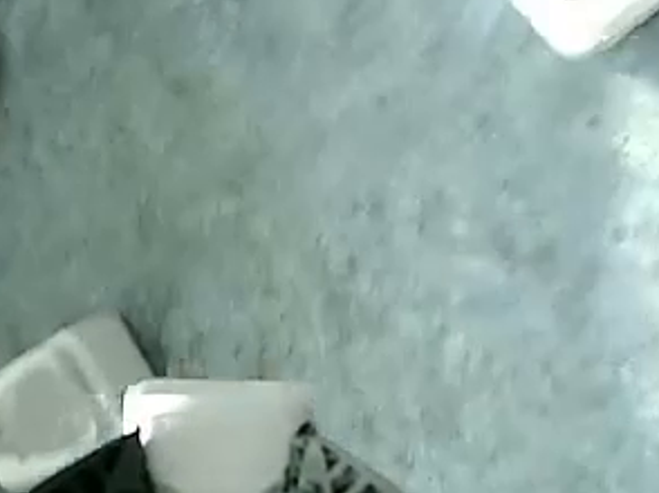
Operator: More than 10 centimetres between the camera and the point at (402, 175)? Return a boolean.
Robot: True
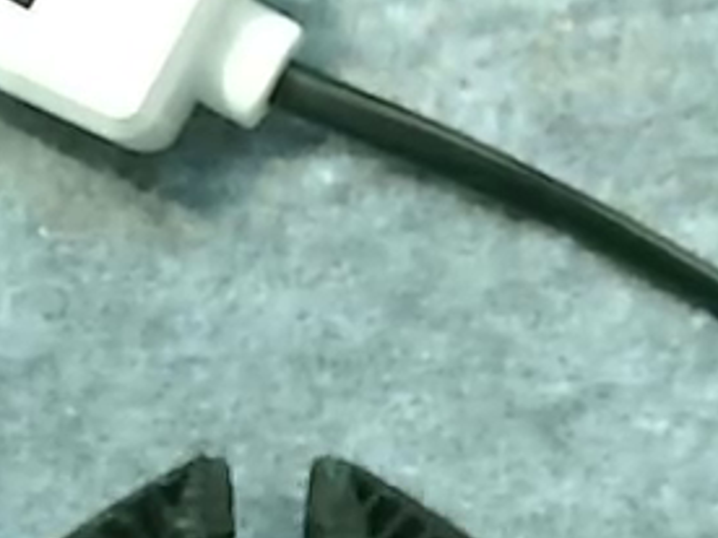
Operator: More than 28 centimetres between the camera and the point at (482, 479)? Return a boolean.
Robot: False
